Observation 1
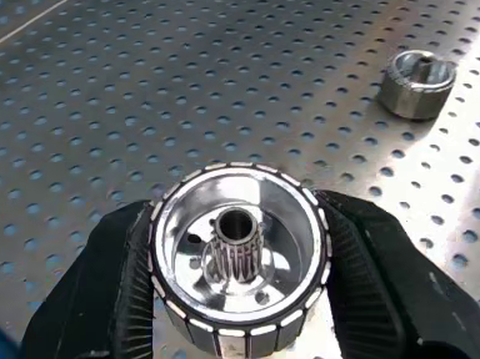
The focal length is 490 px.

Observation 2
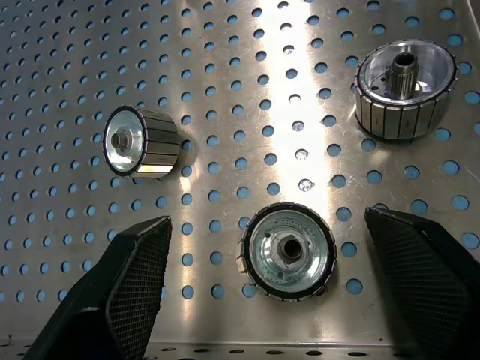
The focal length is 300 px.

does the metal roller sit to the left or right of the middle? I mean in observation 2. Left.
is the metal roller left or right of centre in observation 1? Right.
